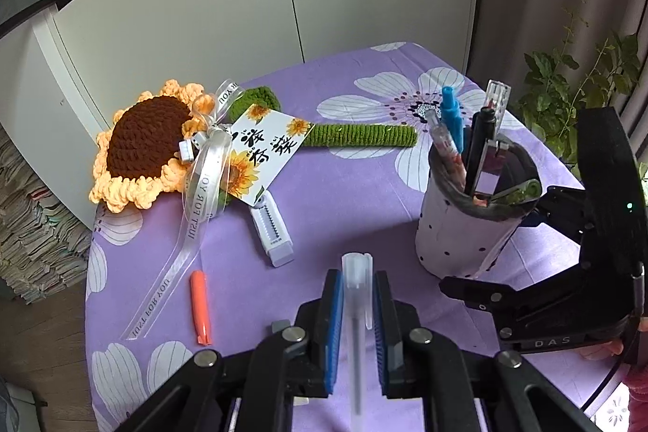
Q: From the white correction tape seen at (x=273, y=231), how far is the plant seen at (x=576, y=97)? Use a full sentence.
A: distance from the white correction tape seen at (x=273, y=231) to the plant seen at (x=576, y=97) is roughly 0.636m
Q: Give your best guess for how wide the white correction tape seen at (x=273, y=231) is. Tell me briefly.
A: The white correction tape seen at (x=273, y=231) measures 0.026m across.
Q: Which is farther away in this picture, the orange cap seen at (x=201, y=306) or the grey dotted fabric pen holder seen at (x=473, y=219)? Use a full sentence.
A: Checking the orange cap seen at (x=201, y=306) against the grey dotted fabric pen holder seen at (x=473, y=219), the farther from the camera turns out to be the orange cap.
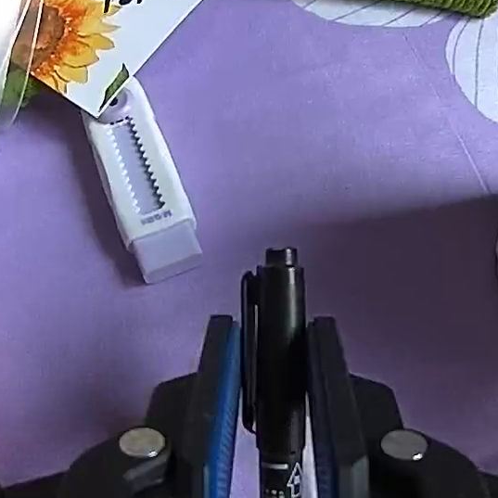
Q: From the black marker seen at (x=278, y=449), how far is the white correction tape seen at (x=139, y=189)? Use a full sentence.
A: distance from the black marker seen at (x=278, y=449) to the white correction tape seen at (x=139, y=189) is roughly 0.099m
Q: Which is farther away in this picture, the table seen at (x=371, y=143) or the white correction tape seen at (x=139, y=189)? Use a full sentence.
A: Checking the table seen at (x=371, y=143) against the white correction tape seen at (x=139, y=189), the farther from the camera turns out to be the table.
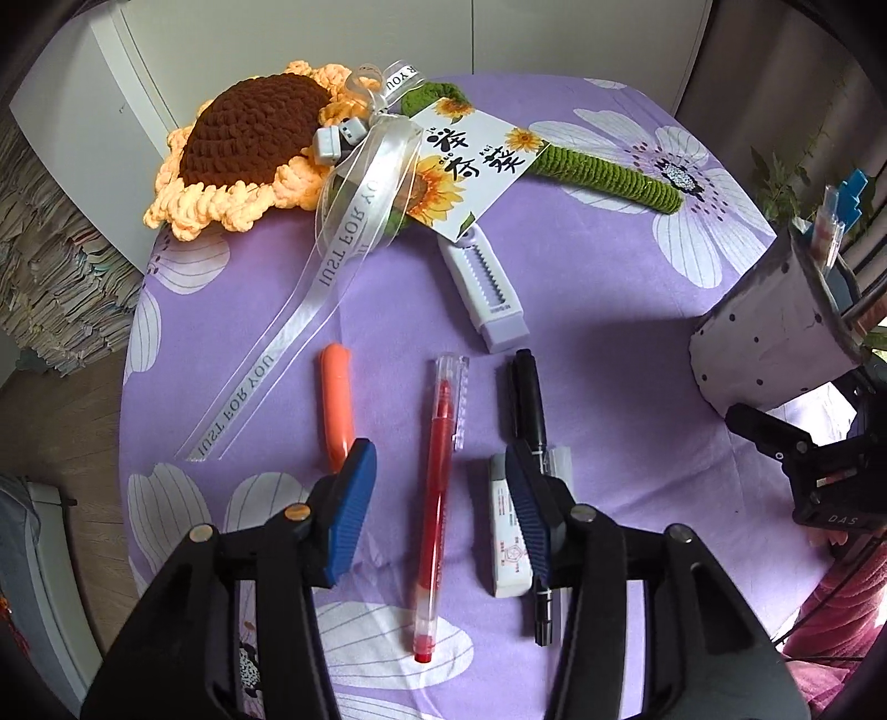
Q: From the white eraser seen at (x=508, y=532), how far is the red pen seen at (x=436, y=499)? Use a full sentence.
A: distance from the white eraser seen at (x=508, y=532) to the red pen seen at (x=436, y=499) is roughly 0.033m
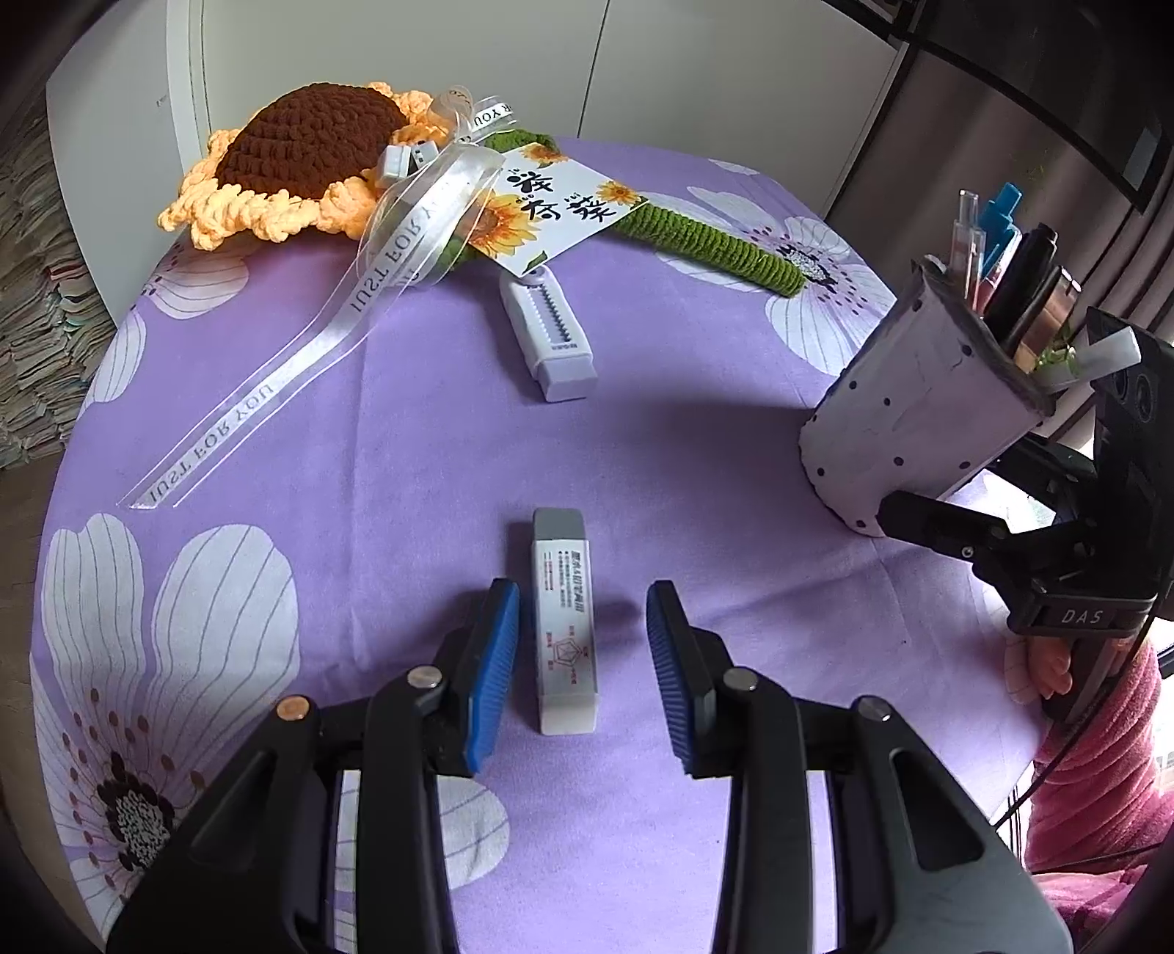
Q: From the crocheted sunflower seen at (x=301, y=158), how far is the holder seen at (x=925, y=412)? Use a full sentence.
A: distance from the crocheted sunflower seen at (x=301, y=158) to the holder seen at (x=925, y=412) is roughly 0.308m
